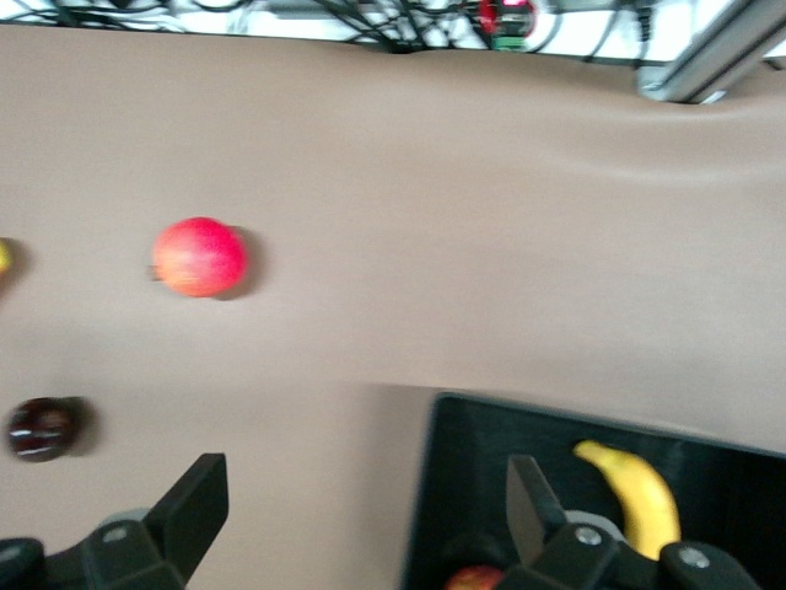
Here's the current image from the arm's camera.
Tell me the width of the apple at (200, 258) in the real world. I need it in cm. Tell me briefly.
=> Something like 7.9 cm.
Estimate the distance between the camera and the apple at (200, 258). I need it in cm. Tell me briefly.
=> Approximately 42.0 cm.
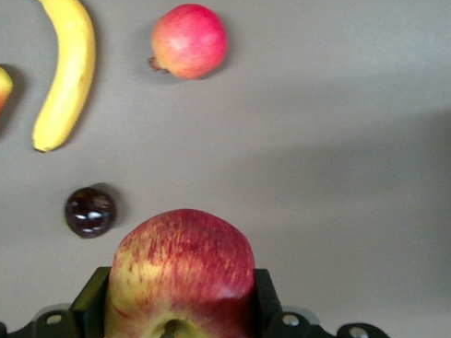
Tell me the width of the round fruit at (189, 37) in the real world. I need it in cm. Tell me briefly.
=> Something like 7.7 cm.
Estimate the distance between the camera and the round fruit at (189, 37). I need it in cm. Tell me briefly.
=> Approximately 34.9 cm.
